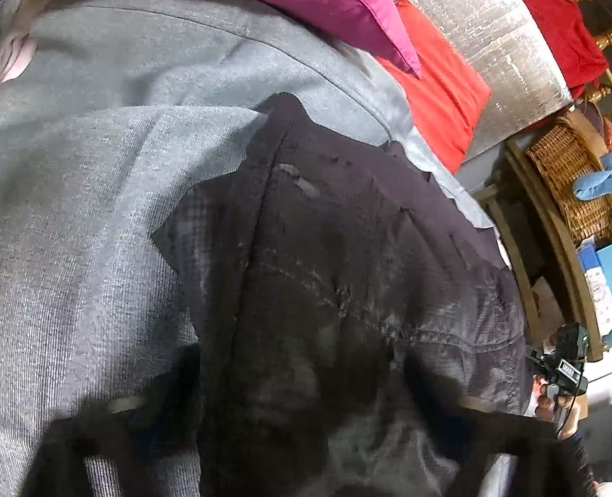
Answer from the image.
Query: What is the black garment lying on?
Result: A grey fabric surface
Query: If you measured from the camera, would the red pillow located at x=441, y=94 or the spot at x=198, y=141 be closer? Answer in a sentence.
Result: The closer one is the spot at x=198, y=141.
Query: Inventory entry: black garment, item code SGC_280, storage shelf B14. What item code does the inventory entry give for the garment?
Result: The item code given is SGC_280.
Query: What is the direct line distance between the spot at x=152, y=208 and the red pillow located at x=441, y=94? (in centimetres) Tell me briefly.
Result: About 68.2 cm apart.
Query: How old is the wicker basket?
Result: I can't tell the basket's age from a photo.
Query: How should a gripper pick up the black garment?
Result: Pinch a fold of the cloth gently and lift slowly so it doesn't snag or tear.
